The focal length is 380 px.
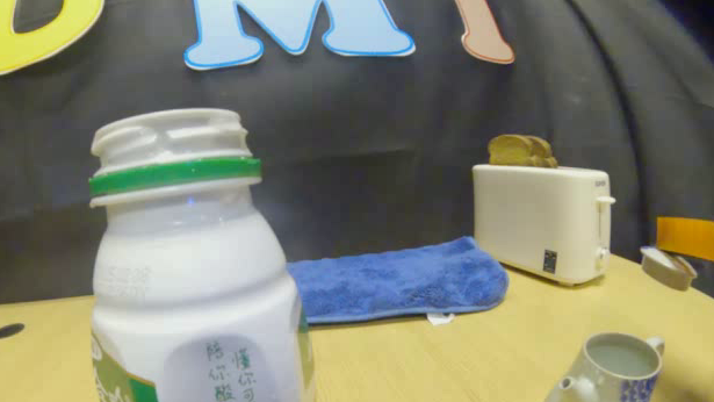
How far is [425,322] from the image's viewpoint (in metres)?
0.381

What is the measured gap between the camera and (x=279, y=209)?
21.61 inches

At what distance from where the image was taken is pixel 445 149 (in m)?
0.610

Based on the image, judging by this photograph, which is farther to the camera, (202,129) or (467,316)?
(467,316)

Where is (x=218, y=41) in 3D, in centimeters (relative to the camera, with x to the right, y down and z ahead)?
(-18.0, -28.6, 49.6)

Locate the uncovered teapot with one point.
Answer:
(600, 396)

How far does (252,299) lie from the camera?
74 millimetres

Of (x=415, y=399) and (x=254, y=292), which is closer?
(x=254, y=292)

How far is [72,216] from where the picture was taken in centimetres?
44.9

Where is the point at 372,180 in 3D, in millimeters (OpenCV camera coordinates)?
(25, -36, 587)

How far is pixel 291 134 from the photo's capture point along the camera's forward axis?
54.3 cm

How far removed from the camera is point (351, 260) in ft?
1.602

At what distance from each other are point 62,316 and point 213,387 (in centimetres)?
54.0

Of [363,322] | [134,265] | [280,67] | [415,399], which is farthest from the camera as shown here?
[280,67]

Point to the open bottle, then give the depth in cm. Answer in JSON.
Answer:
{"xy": [202, 361], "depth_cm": 6.3}

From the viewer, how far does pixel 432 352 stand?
320 millimetres

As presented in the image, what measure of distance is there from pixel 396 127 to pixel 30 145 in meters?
0.586

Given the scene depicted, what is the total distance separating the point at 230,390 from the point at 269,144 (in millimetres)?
500

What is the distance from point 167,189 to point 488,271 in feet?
1.464
